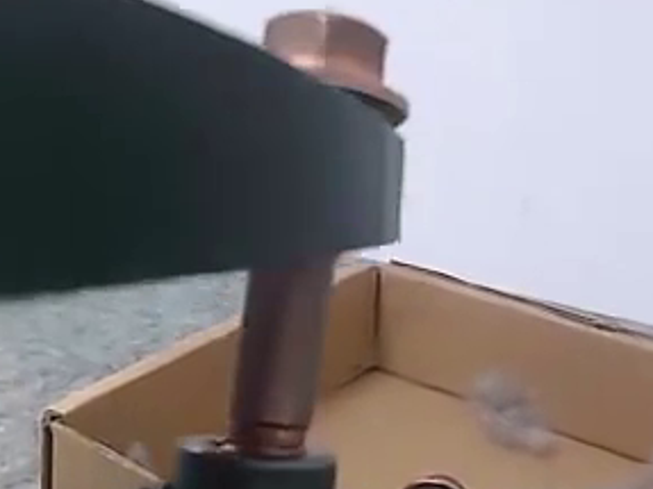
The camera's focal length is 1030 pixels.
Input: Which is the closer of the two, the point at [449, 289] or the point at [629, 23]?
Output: The point at [449, 289]
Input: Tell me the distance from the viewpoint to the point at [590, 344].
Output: Around 13.0 in
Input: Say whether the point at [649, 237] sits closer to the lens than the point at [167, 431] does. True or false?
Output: False
